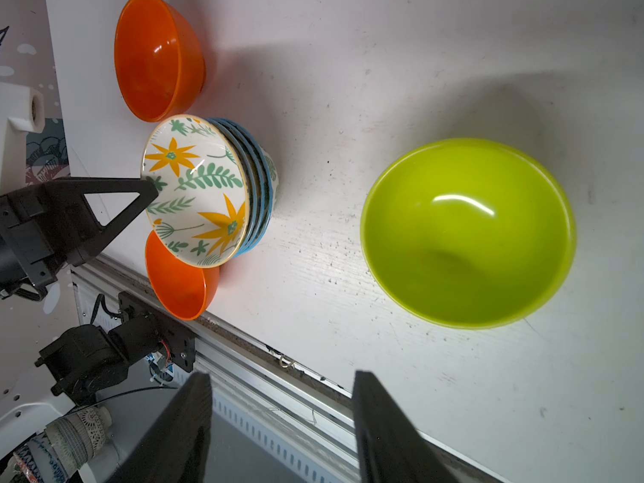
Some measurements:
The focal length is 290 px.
### Side offset from my fingertips to the lime green bowl at 469,229? Answer in cm.
right by 13.5 centimetres

### Is the tool tip left of the orange bowl at 158,56?
no

### Please find the distance between the yellow-floral white bowl at 198,214 and the gripper's fingertips. Answer in cm.
~21.4 centimetres

### How much do I need to move up or down, in my own frame, to center the gripper on the orange bowl at 158,56? Answer in cm.
up by 10.1 centimetres

### Determine if the end effector, advanced 30 centimetres along its pointing direction, would still be short of the lime green bowl at 469,229.
no

### If the end effector travels 50 centimetres straight along where it's pointed, does it stop short of the orange bowl at 158,56?
no

